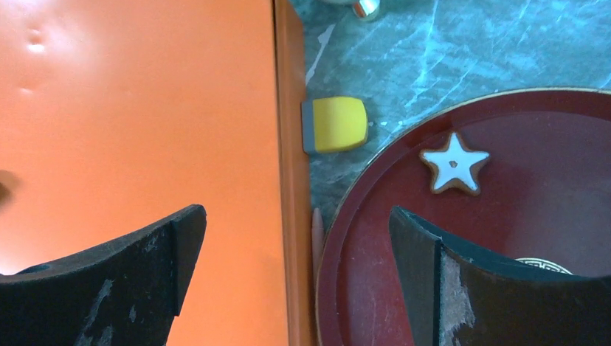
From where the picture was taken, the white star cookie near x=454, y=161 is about 0.233 m away.
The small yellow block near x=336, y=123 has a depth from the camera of 0.255 m.
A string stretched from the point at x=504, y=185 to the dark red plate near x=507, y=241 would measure 0.040 m.
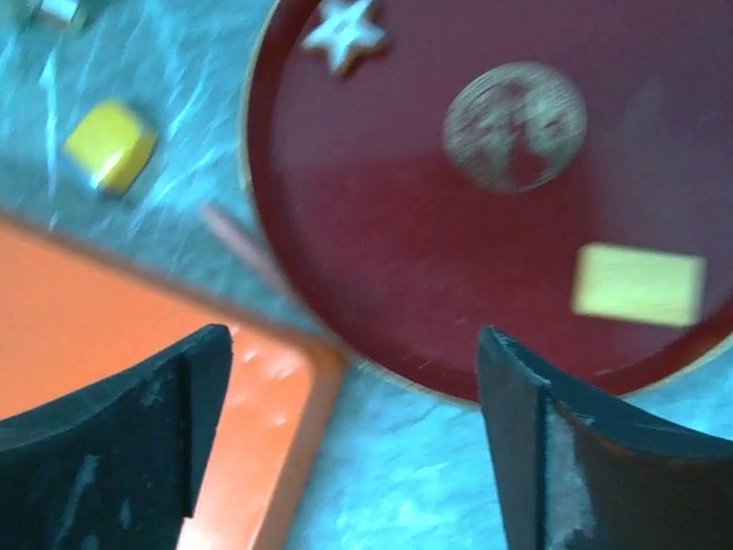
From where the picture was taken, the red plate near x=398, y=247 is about 0.315 m away.
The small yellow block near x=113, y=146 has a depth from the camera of 0.339 m.
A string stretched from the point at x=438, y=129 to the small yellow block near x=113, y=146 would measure 0.197 m.
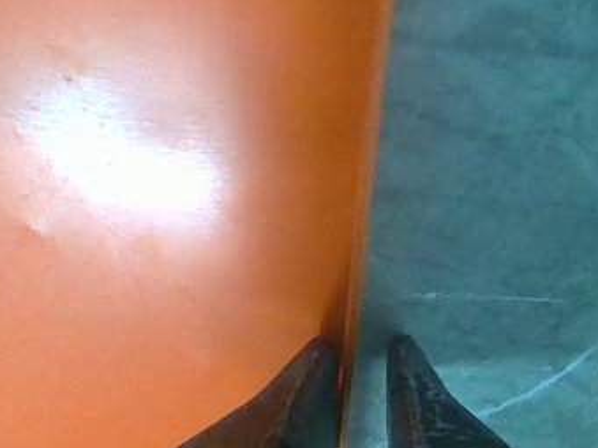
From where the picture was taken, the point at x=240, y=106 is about 0.129 m away.
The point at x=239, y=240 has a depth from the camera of 0.143 m.
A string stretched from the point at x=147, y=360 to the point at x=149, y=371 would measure 0.003 m.
